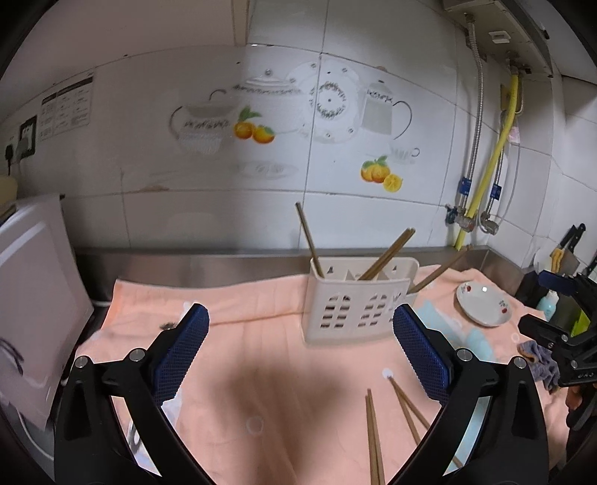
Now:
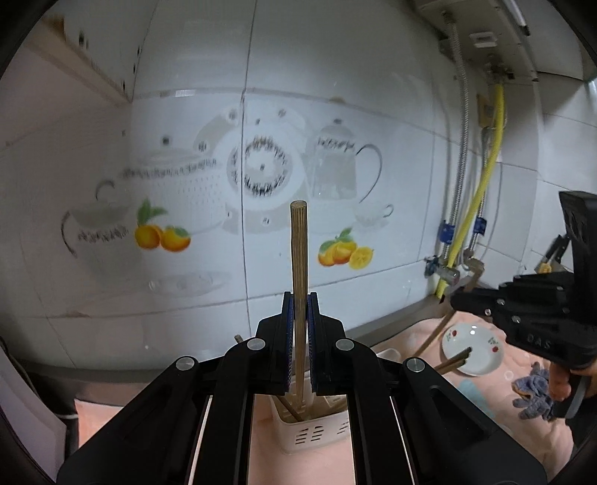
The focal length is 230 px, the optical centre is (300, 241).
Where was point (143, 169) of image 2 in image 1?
[249, 87]
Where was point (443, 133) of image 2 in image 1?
[464, 107]
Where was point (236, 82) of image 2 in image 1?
[316, 47]
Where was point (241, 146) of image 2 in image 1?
[317, 85]
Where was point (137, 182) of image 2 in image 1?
[243, 94]
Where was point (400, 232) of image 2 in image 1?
[425, 173]
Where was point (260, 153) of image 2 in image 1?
[329, 91]
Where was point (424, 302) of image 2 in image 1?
[444, 248]
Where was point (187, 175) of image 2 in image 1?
[279, 96]
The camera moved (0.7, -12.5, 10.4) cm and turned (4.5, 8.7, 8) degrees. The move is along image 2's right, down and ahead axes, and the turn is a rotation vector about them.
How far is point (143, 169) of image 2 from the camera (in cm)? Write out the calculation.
Match in image 1: (249, 87)
Lens distortion: too large to triangulate
Depth by eye ≈ 18.5 cm
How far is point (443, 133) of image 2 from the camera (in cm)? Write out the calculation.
Match in image 1: (464, 107)
Lens distortion: too large to triangulate
Depth by eye ≈ 34.2 cm
